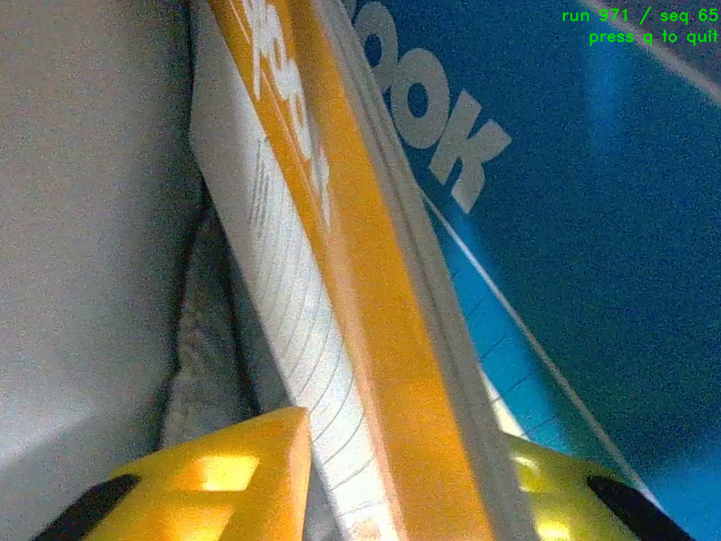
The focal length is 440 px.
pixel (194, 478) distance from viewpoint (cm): 6.9
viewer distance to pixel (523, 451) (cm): 7.2
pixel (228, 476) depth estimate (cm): 7.3
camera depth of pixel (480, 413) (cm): 6.4
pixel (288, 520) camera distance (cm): 7.2
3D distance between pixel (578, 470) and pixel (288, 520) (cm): 4.6
